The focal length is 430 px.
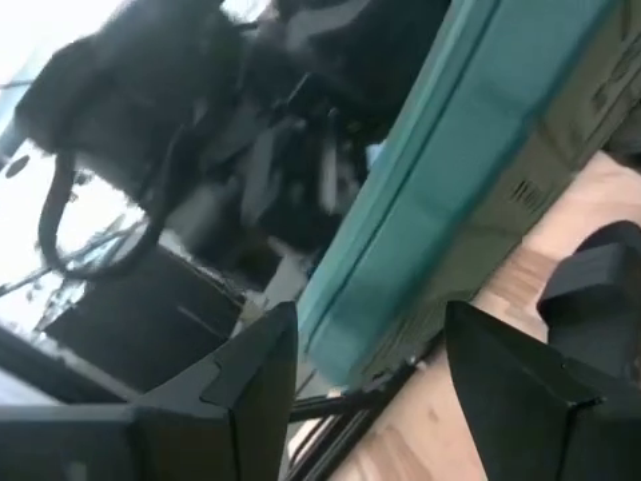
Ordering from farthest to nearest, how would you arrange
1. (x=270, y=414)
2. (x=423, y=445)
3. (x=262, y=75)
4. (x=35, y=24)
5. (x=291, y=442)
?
(x=35, y=24), (x=291, y=442), (x=423, y=445), (x=262, y=75), (x=270, y=414)

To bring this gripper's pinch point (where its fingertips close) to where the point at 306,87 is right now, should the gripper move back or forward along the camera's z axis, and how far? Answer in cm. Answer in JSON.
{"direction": "forward", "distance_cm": 5.4}

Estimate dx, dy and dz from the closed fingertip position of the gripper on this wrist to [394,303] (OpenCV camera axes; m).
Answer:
(0.006, -0.003, 0.003)

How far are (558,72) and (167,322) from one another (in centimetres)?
428.3

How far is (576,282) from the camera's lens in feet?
1.389

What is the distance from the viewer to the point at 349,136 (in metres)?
0.161

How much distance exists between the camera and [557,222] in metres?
0.595

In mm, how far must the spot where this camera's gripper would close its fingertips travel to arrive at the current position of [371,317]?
6

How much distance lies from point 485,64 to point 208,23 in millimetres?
126

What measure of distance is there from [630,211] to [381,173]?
0.525m

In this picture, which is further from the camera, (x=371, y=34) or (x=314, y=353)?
(x=371, y=34)

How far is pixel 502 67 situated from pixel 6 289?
368.2 centimetres

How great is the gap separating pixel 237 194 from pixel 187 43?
0.216 feet

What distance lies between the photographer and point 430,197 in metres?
0.100

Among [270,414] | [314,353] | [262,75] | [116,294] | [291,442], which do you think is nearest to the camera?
[270,414]

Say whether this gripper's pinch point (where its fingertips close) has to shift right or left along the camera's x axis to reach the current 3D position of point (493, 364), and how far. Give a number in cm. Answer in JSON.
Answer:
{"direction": "right", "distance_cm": 1.9}

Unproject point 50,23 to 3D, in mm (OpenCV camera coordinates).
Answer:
(-1620, -1301, 2621)

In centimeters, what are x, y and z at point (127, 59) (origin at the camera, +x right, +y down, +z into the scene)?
(-8.4, -7.9, 19.1)

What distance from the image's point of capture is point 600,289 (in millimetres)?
396

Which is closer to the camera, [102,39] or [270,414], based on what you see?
[270,414]

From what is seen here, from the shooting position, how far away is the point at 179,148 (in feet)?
0.685

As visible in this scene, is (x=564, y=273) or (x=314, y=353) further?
(x=564, y=273)

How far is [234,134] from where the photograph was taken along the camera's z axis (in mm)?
192

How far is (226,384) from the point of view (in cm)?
6.5

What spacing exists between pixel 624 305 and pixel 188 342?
4.064 meters

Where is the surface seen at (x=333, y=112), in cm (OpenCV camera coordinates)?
(0.5, -4.8, 16.3)

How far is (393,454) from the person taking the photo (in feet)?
1.887
